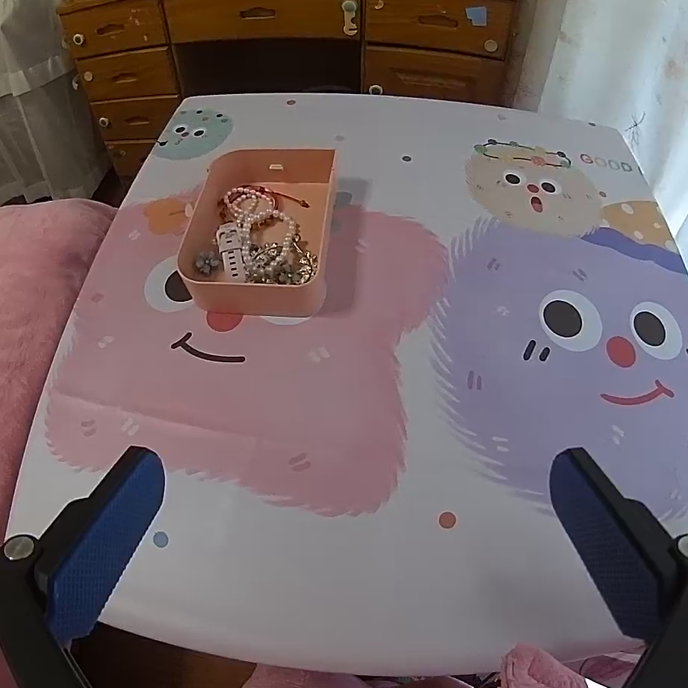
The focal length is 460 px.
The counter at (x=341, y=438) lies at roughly 35 centimetres from the camera.
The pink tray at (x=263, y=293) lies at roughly 38 centimetres from the camera.
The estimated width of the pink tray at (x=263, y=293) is 14 centimetres.
